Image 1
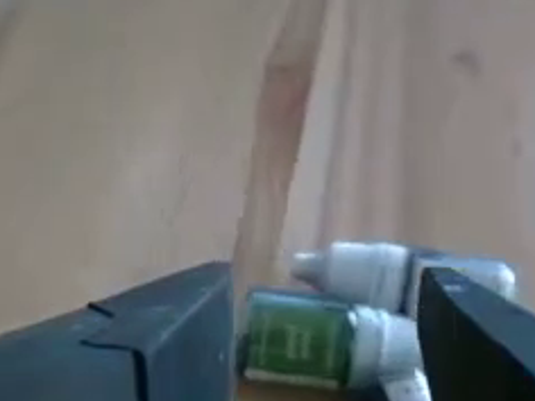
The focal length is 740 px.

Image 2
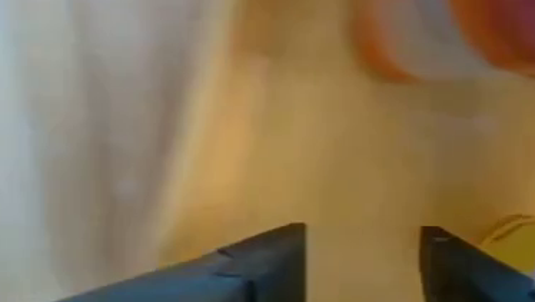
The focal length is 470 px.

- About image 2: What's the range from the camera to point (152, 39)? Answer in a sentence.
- The picture puts point (152, 39) at a depth of 0.128 metres.
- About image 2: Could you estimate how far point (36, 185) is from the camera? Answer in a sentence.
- Point (36, 185) lies at roughly 0.130 metres from the camera.
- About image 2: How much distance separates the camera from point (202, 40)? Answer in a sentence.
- The distance from the camera to point (202, 40) is 0.129 metres.
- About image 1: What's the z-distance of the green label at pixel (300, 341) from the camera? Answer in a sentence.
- The picture puts the green label at pixel (300, 341) at a depth of 0.155 metres.
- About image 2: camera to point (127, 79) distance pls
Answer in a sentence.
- The distance from the camera to point (127, 79) is 0.129 metres.
